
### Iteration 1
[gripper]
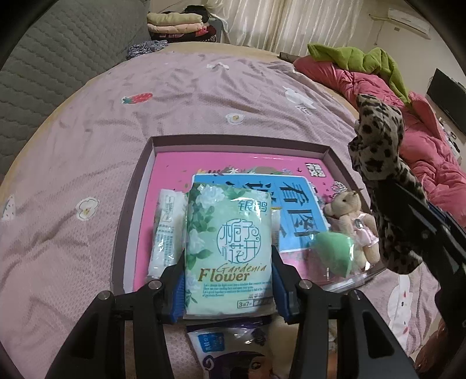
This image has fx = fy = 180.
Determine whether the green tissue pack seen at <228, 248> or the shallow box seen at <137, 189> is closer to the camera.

The green tissue pack is nearer.

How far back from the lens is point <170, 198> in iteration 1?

It's roughly 139 mm from the lens.

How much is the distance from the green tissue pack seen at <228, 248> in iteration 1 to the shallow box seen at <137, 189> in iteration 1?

My estimate is 150 mm.


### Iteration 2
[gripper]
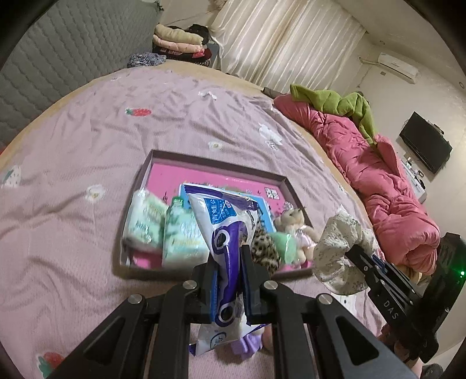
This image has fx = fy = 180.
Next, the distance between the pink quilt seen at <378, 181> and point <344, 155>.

Somewhere around 225 mm.


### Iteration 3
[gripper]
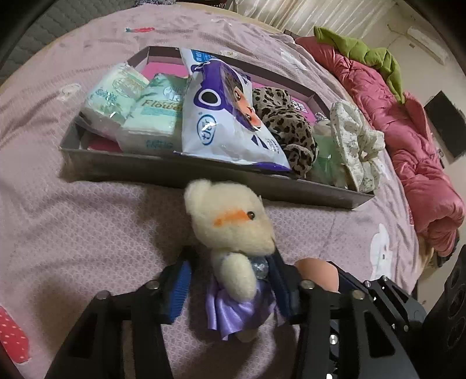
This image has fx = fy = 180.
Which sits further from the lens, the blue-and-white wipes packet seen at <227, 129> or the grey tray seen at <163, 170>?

That would be the grey tray.

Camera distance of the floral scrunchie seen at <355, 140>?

I'd say 136 mm.

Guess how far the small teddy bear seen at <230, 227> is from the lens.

Looks like 86 mm.

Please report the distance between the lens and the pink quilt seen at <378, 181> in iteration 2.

Close to 603 mm.

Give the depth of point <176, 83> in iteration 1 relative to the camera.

Maybe 377 mm.

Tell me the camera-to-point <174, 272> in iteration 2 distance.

I'd say 175 mm.

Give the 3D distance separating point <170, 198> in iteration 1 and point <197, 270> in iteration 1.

Roughly 72 mm in a straight line.

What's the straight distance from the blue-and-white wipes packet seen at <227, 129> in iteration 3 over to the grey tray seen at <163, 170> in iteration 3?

Best guess: 47 mm.

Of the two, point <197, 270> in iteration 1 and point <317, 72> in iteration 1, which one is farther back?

Looks like point <317, 72> in iteration 1.

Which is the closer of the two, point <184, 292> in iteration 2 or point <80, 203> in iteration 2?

I'd say point <184, 292> in iteration 2.

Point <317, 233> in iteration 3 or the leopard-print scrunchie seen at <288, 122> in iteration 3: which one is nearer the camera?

The closer one is the leopard-print scrunchie seen at <288, 122> in iteration 3.

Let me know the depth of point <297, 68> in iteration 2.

2113 mm from the camera.

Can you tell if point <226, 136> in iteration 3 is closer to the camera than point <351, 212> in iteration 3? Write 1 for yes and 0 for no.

1

